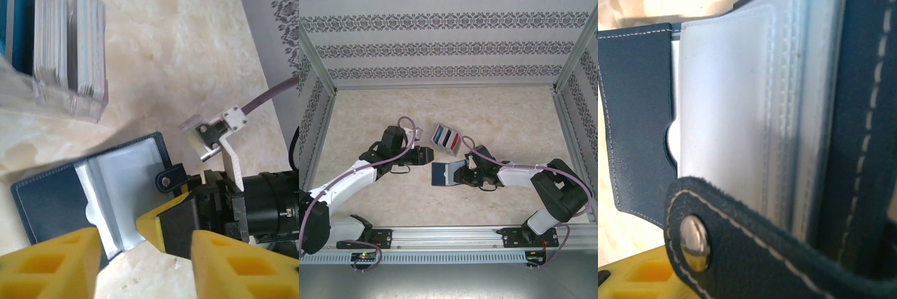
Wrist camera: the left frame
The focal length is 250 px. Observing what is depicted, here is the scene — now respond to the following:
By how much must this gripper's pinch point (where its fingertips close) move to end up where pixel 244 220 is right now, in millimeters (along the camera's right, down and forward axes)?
(77, 21, 102)

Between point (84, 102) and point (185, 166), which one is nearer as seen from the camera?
point (84, 102)

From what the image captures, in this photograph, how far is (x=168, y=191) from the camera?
0.245 metres

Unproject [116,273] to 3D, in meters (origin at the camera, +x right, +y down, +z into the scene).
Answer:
(-0.033, 0.123, 0.240)

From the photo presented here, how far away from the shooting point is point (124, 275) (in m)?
0.246

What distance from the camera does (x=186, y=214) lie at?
210mm

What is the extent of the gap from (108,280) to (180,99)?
0.251 metres

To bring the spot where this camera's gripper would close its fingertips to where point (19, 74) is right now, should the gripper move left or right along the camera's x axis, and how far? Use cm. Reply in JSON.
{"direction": "left", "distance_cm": 8.2}

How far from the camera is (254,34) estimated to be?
64.8 centimetres

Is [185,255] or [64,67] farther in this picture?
[185,255]

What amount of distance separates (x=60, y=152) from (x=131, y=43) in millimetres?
175

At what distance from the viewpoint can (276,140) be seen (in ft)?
1.901

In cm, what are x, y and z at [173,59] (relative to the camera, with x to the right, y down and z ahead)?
(3.6, -13.4, 36.6)

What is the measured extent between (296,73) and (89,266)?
2.293ft

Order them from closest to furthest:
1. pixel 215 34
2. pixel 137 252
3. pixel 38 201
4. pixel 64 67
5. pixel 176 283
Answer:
pixel 64 67 → pixel 38 201 → pixel 137 252 → pixel 176 283 → pixel 215 34

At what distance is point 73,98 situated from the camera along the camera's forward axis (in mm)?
197

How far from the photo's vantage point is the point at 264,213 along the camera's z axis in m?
0.216

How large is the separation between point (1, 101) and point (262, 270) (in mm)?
214

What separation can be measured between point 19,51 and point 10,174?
0.096 meters

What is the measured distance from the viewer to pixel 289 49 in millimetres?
610

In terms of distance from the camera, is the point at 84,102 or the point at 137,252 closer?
the point at 84,102

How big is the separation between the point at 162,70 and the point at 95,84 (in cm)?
17.4

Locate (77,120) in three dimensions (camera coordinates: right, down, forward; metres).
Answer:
(-0.072, -0.029, 0.242)

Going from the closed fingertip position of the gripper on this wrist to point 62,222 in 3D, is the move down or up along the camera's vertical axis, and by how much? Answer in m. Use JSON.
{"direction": "down", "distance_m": 0.027}

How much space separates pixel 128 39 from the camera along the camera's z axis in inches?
12.19

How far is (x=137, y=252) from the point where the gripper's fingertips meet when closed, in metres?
0.185

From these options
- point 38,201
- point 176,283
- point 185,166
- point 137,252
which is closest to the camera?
point 38,201
